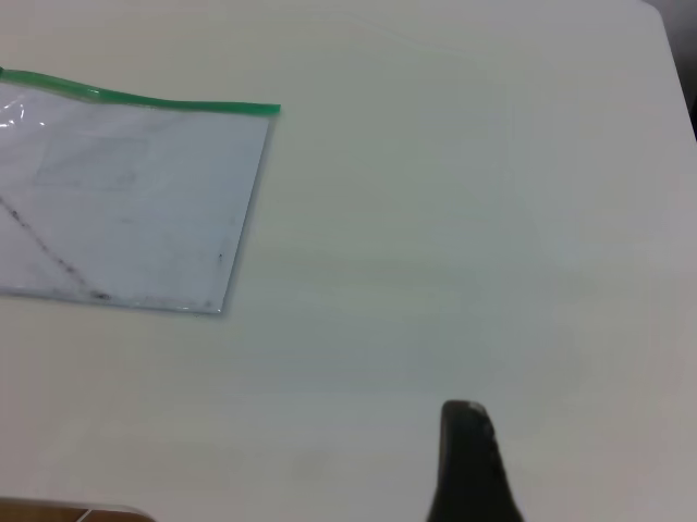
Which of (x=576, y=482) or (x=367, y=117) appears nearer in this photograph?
(x=576, y=482)

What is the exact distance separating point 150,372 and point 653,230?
428 millimetres

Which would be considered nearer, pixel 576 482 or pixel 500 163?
pixel 576 482

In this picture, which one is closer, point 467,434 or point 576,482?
point 467,434

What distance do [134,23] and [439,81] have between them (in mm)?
333

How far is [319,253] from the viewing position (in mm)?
558

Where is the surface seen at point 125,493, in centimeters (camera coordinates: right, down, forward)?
(-15.0, 15.7, 46.1)

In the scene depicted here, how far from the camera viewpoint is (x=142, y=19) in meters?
0.720

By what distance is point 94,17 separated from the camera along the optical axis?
723 mm

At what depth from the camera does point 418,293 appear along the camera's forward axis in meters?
0.536

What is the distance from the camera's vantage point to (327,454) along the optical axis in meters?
0.472

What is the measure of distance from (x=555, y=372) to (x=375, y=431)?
0.143 meters

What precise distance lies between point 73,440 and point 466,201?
36.8 cm

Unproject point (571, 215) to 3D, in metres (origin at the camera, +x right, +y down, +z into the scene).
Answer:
(0.197, -0.044, 0.573)

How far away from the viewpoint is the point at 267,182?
1.967 feet

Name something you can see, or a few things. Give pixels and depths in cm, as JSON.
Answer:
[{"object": "bag", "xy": [121, 208], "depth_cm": 58.6}]

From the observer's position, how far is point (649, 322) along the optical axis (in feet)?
1.702

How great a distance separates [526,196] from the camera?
1.921ft
